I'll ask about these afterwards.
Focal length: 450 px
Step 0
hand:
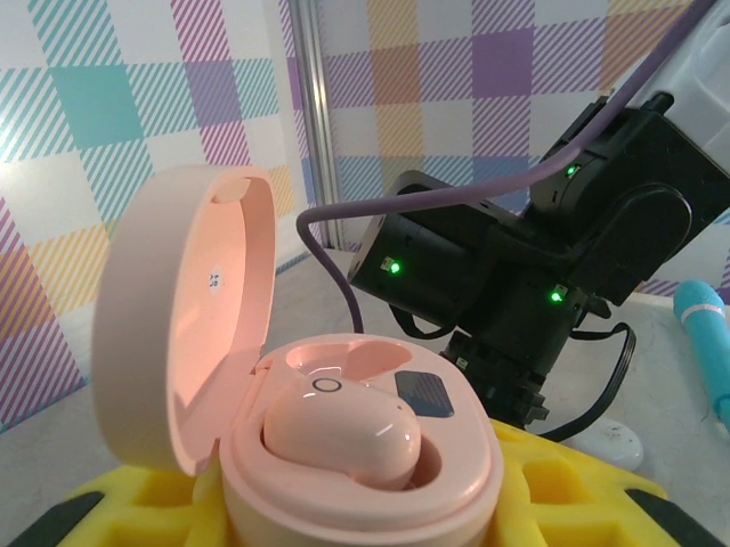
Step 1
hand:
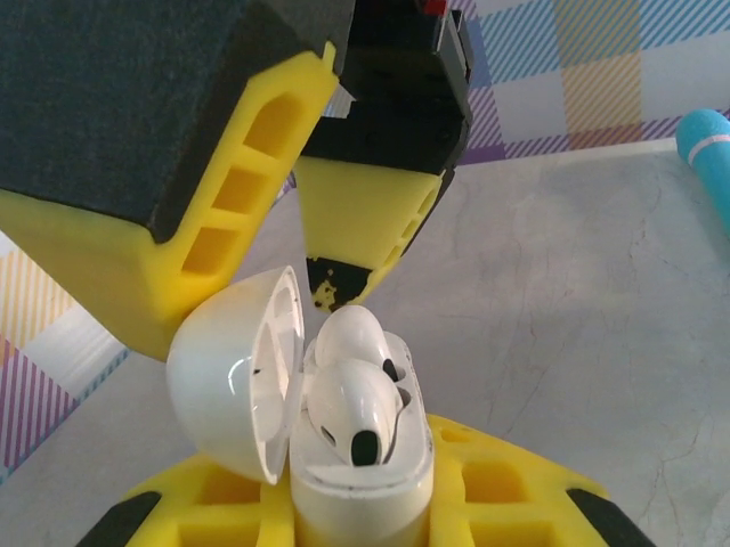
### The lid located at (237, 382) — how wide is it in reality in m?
0.021

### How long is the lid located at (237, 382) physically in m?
0.030

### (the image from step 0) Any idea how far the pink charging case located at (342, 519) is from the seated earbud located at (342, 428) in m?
0.011

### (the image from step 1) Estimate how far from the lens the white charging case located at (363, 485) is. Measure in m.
0.053

